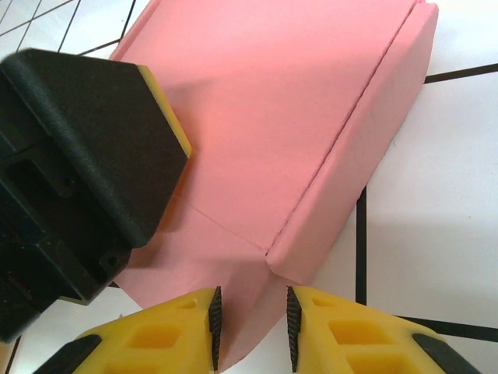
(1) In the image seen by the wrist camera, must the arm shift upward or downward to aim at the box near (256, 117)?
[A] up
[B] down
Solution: [A]
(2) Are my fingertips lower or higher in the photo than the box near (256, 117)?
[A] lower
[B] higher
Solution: [A]
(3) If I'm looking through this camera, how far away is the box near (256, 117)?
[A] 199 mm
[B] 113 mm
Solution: [B]
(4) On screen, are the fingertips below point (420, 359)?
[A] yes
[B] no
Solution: [B]
